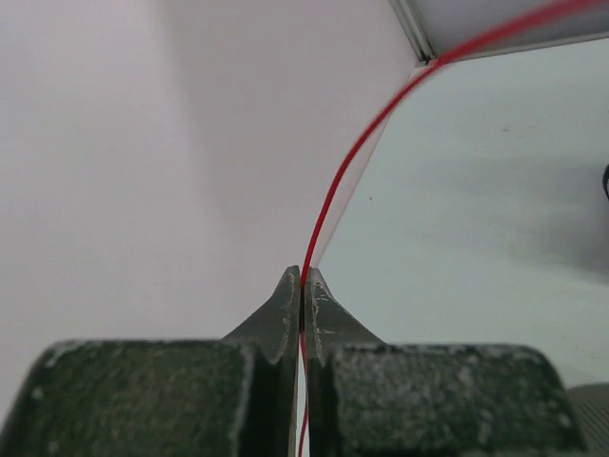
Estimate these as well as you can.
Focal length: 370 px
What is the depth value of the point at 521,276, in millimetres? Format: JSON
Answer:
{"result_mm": 473}
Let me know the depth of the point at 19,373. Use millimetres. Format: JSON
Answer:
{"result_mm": 402}
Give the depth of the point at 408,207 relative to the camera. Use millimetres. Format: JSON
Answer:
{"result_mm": 632}
